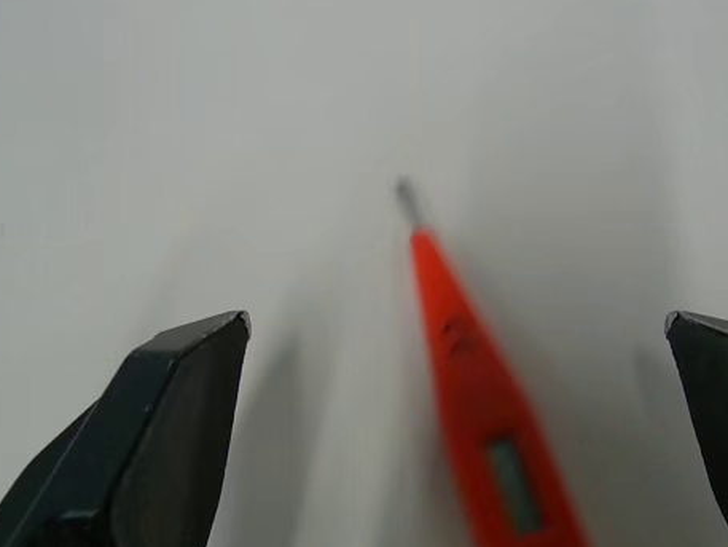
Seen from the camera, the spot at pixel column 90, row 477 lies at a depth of 6.1 cm.
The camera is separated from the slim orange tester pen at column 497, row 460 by 10.3 cm.
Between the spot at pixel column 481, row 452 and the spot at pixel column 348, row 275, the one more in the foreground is the spot at pixel column 481, row 452.
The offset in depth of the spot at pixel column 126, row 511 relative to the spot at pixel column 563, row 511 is -3.5 cm.
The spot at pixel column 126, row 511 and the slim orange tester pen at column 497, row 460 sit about 6.3 cm from each other.
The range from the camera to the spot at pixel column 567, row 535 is 9.4 cm.
